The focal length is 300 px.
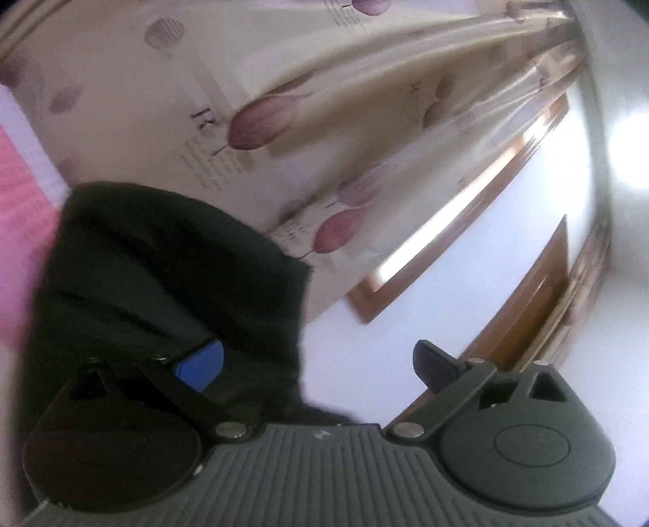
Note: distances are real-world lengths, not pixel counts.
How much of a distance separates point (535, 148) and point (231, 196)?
3.751ft

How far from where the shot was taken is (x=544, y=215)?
3.587 feet

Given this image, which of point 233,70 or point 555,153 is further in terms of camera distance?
point 555,153

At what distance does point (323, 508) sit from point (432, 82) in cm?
84.3

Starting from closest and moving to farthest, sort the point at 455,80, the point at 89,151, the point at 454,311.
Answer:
the point at 89,151
the point at 455,80
the point at 454,311

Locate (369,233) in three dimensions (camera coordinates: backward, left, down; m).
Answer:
(-0.695, -0.111, -0.086)

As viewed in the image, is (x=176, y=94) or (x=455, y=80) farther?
(x=455, y=80)

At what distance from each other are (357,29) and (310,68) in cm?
18.2

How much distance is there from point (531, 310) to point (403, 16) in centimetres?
142.5

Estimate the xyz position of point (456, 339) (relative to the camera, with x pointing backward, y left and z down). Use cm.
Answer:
(-104.9, -50.5, 25.7)

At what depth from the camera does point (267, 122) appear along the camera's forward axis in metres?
0.492

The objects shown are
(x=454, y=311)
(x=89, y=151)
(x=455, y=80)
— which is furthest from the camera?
(x=454, y=311)

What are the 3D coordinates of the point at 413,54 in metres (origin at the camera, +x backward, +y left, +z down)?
(-0.560, -0.217, -0.508)

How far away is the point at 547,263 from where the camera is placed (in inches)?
48.34

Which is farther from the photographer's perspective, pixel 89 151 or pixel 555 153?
pixel 555 153

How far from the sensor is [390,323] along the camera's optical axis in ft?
2.865

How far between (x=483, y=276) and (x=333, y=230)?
67.9cm

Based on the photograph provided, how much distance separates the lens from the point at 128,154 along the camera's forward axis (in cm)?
46.4

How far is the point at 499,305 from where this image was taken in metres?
1.120

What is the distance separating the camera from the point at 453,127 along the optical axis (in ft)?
2.147

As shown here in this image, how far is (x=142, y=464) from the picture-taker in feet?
0.142

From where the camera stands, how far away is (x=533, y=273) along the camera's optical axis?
118.1cm

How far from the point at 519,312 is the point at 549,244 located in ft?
1.211
